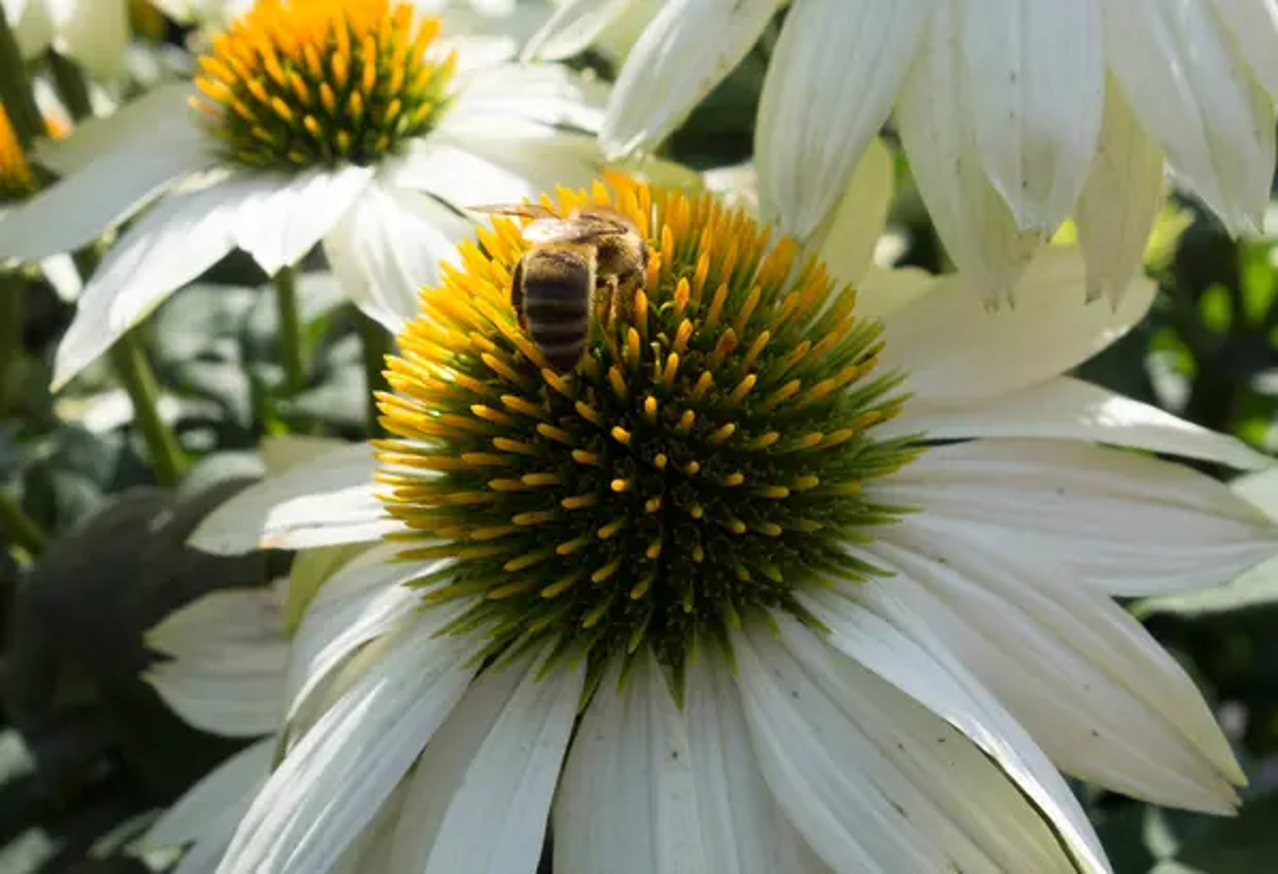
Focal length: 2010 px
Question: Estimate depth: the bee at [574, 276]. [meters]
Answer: 0.138 meters

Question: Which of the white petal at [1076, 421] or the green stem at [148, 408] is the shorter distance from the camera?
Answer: The white petal

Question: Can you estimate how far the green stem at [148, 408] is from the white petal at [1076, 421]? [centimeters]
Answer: 9.1 centimeters

